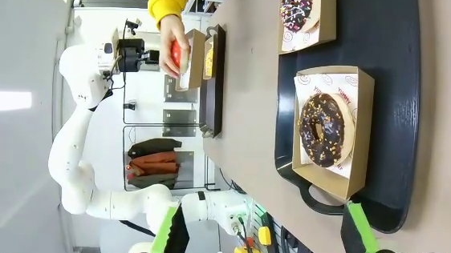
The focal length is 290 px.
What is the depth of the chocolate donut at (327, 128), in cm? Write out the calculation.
Real size ≈ 8.9 cm
Edges: (319, 93), (334, 164)
Apparent size = sqrt((334 - 319)^2 + (164 - 93)^2) = 73 px
Distance = focal length * real size / apparent size = 290 * 8.9 / 73 = 35.4 cm
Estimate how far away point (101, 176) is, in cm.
394.5
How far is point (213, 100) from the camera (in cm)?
99.7
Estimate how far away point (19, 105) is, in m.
2.34
